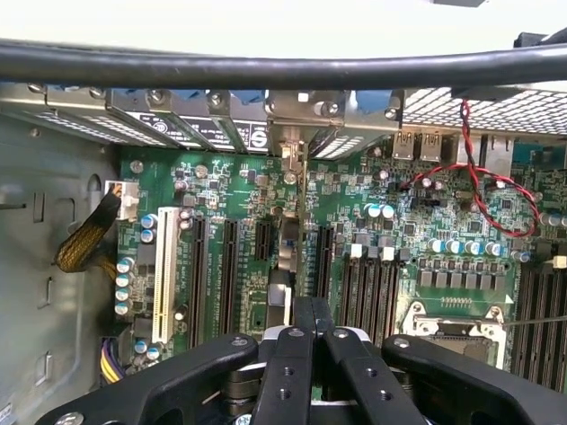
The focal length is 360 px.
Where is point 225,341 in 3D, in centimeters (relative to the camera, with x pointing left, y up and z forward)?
(1.8, -3.9, 10.6)

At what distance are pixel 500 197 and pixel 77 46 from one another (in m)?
0.255

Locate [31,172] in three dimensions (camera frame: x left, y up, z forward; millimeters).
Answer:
(112, 18, 156)

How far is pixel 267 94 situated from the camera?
0.400 ft

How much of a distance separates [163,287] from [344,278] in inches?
4.63

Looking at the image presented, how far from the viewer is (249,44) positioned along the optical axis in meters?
0.080

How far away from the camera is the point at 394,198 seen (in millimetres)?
238

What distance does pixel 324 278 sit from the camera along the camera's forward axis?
0.232 m

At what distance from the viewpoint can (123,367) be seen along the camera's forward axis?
0.221m

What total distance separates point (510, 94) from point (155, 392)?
0.400ft

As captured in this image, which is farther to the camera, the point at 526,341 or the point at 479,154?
the point at 526,341

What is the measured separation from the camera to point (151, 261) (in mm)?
229

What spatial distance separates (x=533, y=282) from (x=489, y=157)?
10.0 centimetres

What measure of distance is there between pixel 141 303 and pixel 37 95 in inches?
6.00

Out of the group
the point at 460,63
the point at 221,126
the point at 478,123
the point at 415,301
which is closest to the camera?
the point at 460,63

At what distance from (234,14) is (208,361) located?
0.284 ft

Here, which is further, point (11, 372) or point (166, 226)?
point (166, 226)

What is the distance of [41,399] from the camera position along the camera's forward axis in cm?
17.6

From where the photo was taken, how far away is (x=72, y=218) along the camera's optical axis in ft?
0.634

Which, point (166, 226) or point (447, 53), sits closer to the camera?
point (447, 53)

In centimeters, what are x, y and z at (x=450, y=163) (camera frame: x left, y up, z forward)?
(-10.4, 3.0, 21.9)

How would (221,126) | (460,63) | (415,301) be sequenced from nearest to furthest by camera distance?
1. (460,63)
2. (221,126)
3. (415,301)

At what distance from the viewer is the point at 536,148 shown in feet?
0.761
